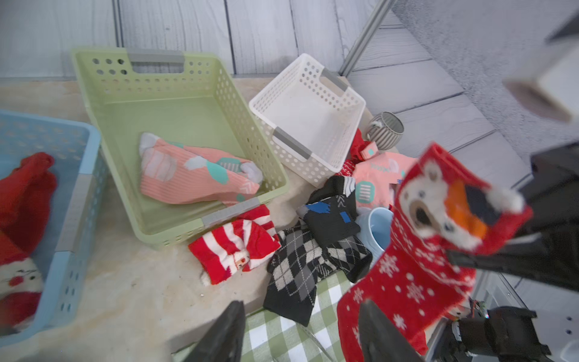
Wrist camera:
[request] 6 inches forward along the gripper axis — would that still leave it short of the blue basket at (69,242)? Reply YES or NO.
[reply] NO.
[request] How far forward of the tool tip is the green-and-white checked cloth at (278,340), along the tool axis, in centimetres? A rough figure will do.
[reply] About 11 centimetres.
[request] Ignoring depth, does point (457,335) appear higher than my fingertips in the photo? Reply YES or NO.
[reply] NO.
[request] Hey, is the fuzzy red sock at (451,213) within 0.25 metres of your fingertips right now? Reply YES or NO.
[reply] YES.
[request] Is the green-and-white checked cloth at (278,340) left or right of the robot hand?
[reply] Left.
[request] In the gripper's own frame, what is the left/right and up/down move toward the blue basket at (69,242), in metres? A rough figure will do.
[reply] Left 0.21 metres, then down 0.04 metres.
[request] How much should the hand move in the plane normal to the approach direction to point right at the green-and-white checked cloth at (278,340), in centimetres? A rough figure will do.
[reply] Left 3 centimetres, then down 22 centimetres.
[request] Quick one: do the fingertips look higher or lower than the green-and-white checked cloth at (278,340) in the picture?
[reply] Higher.
